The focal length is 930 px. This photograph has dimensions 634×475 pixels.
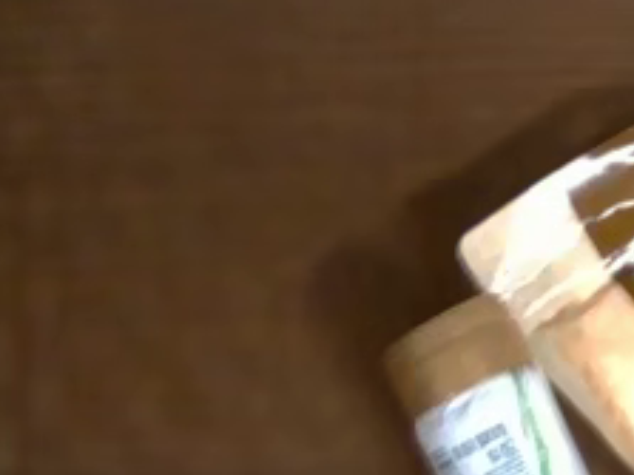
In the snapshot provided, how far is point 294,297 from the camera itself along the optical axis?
363mm

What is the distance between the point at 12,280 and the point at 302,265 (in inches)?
4.48

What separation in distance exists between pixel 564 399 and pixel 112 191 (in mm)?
195

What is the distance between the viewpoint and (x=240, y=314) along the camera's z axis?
365 millimetres

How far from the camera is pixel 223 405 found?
1.171 feet

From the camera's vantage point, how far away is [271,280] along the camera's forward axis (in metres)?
0.37

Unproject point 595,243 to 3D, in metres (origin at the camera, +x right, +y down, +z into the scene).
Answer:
(0.103, 0.002, 0.334)

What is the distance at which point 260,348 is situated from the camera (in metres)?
0.36

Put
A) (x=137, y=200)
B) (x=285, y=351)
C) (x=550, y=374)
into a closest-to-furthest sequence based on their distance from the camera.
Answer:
1. (x=550, y=374)
2. (x=285, y=351)
3. (x=137, y=200)

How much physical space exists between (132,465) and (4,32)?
0.18 meters

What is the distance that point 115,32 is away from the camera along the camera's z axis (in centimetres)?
40.2

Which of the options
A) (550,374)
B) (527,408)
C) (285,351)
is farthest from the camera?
(285,351)

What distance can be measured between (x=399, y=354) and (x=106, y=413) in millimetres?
123

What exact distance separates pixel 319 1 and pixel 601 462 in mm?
216

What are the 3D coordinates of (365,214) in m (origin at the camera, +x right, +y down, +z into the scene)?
(0.020, -0.008, 0.367)

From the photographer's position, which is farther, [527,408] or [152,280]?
[152,280]

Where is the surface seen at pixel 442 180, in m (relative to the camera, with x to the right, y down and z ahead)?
(0.050, -0.022, 0.365)

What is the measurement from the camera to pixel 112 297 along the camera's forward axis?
14.75 inches

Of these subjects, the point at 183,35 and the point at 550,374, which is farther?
the point at 183,35

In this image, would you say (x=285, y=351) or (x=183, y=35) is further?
(x=183, y=35)

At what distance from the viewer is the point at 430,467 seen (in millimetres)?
338

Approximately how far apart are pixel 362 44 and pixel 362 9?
0.048ft

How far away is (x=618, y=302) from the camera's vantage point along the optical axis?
1.074 ft
